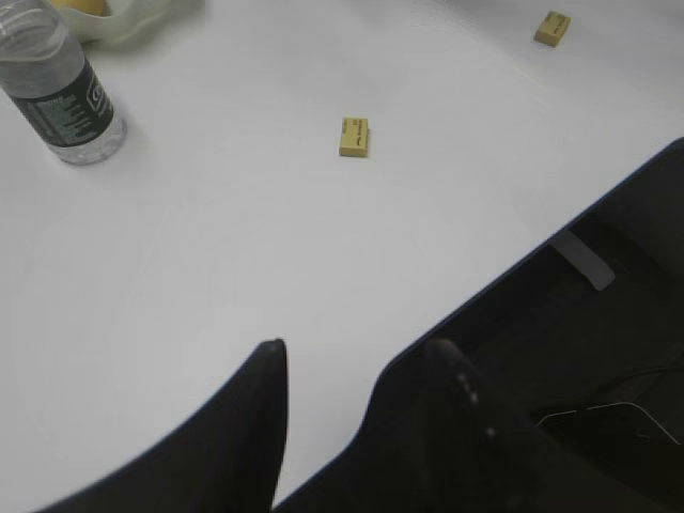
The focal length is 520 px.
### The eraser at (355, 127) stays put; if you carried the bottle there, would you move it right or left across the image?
Right.

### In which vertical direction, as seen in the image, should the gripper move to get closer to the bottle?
Up.

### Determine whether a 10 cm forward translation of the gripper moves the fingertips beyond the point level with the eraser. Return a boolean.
False

